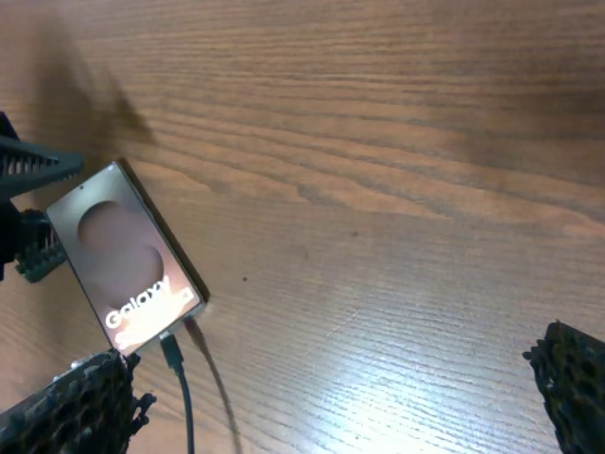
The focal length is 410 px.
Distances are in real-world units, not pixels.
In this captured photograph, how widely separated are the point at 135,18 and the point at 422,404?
407 mm

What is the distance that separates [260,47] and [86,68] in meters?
0.208

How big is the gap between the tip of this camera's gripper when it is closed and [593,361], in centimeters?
5.5

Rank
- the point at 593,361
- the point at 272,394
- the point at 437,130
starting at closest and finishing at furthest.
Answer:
the point at 593,361
the point at 437,130
the point at 272,394

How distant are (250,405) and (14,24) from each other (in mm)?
506

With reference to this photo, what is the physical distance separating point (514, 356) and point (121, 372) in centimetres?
20.6

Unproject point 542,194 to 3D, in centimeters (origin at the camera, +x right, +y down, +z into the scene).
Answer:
(13.4, -1.8, 22.2)

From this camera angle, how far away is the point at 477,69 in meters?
0.243

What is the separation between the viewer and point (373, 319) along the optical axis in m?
0.260

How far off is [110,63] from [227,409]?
0.334 m

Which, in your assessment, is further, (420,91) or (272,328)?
(272,328)

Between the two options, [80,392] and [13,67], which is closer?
[80,392]

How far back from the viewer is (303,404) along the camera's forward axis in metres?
0.277

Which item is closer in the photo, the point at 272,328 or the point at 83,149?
the point at 272,328

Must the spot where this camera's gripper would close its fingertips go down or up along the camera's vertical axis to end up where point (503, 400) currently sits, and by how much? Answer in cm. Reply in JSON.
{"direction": "down", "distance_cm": 6.2}

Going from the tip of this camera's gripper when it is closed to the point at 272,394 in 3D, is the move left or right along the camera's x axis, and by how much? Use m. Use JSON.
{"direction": "left", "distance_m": 0.024}

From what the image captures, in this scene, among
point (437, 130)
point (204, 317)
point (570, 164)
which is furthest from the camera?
point (204, 317)

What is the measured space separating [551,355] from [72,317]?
41.5 cm

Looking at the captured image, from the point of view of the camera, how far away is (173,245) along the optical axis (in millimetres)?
342

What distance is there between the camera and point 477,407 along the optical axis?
0.228m

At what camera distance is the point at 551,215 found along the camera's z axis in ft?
0.718

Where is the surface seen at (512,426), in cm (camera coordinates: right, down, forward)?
(11.5, 11.0, 21.9)

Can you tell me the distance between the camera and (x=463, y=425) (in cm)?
23.0

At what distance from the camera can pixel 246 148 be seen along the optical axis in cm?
31.7

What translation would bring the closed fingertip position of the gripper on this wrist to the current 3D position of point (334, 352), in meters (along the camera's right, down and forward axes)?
(0.018, 0.048, 0.175)

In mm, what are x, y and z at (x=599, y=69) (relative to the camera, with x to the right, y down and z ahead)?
(162, -86, 214)

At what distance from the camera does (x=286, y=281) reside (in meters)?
0.290
